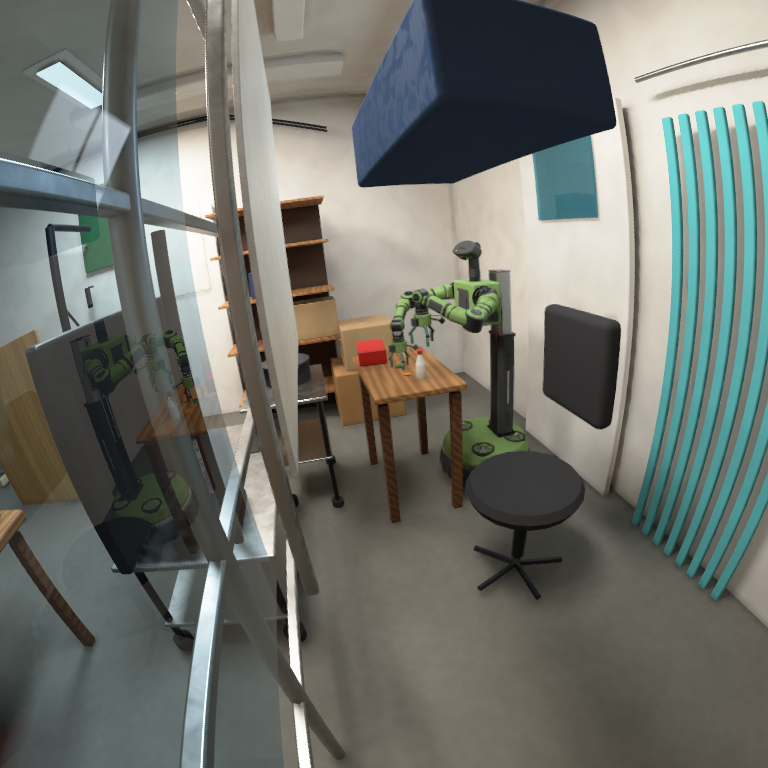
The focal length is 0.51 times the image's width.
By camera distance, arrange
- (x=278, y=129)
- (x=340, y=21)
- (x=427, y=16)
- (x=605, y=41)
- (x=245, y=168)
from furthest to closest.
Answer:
(x=278, y=129)
(x=340, y=21)
(x=605, y=41)
(x=245, y=168)
(x=427, y=16)

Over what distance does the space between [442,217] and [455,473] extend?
269.0cm

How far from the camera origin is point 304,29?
176.6 cm

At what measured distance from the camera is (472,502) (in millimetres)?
1370

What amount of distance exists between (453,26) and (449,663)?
1.66m

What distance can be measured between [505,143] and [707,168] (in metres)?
1.32

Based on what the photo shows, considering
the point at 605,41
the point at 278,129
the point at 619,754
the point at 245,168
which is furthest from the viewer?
the point at 278,129

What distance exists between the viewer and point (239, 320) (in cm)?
69.6

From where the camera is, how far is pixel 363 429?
315.9 centimetres

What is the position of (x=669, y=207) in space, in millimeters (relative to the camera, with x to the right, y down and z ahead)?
(1252, -774, 1278)

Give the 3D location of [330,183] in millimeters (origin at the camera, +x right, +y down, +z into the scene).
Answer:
(-501, -1878, 3324)

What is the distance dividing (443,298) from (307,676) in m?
2.04

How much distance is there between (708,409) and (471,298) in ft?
4.16

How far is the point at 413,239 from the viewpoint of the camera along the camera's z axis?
144.02 inches

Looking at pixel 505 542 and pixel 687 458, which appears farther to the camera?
pixel 505 542

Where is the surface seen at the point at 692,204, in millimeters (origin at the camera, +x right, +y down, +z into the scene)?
(1183, -689, 1064)

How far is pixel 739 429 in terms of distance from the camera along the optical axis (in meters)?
1.12

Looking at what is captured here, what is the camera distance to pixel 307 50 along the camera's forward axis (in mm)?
2067

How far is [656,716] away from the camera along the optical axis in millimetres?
755

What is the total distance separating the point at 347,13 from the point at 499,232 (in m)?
2.00

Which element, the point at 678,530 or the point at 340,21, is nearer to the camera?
the point at 678,530

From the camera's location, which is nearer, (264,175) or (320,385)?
(264,175)

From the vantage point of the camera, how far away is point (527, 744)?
0.82 metres
